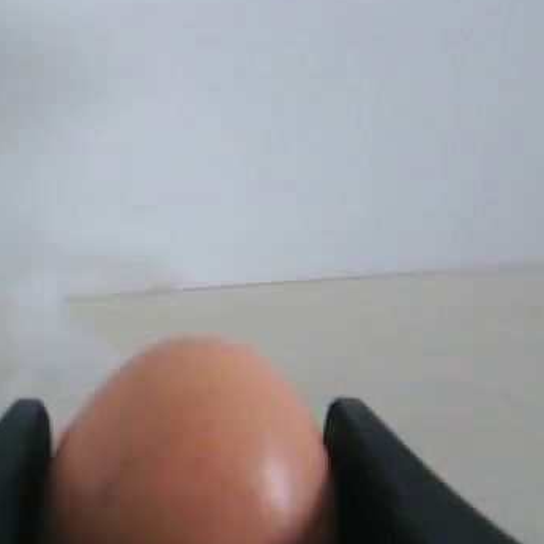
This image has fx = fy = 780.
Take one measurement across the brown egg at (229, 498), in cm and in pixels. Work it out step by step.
True size ~ 3.5 cm
Edge pixels: (48, 498), (331, 498)
Apparent size = 331 - 48 = 283 px
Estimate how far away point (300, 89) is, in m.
0.454
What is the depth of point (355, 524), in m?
0.096
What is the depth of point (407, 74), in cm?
44.3
